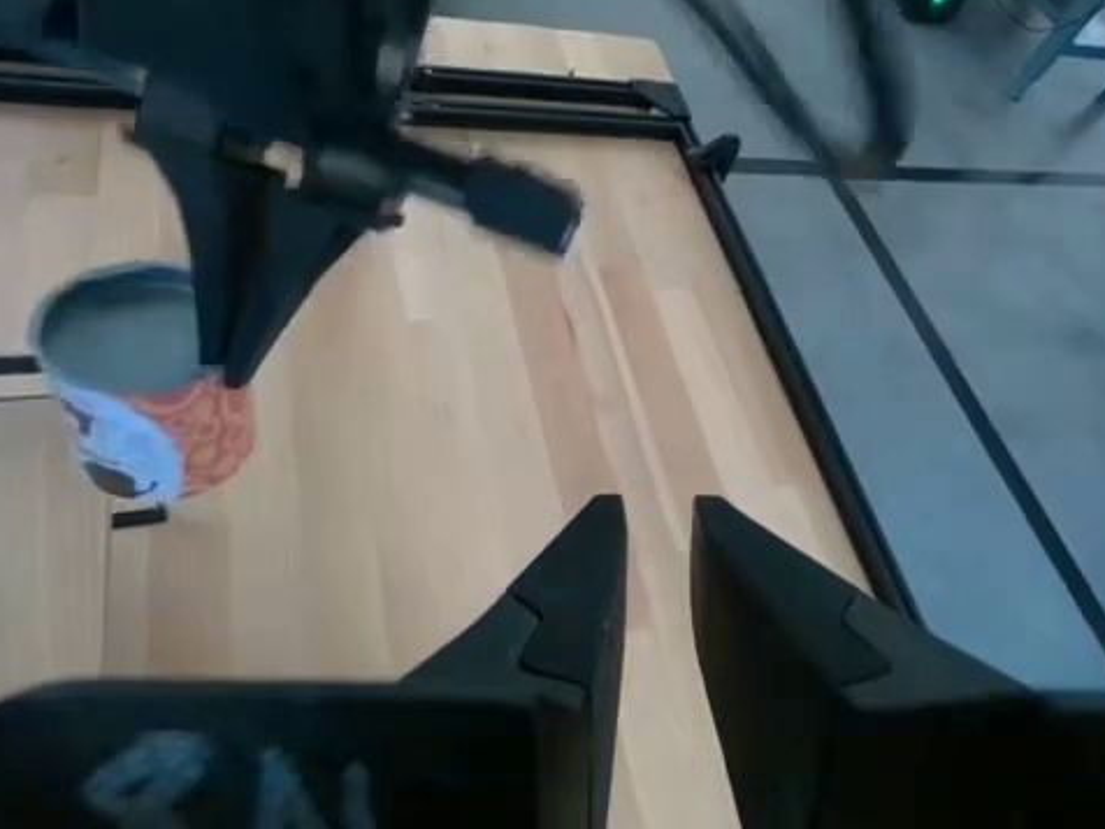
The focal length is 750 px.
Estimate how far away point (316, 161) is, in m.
0.21
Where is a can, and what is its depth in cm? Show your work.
Location: (159, 421)
Endpoints: (96, 271), (194, 494)
Apparent size = √((194 - 96)² + (494 - 271)²) = 244 px
Actual size ≈ 8.2 cm
Depth = focal length × actual size / apparent size = 750 × 8.2 / 244 = 25.2 cm
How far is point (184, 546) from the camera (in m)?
0.49
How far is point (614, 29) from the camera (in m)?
2.52
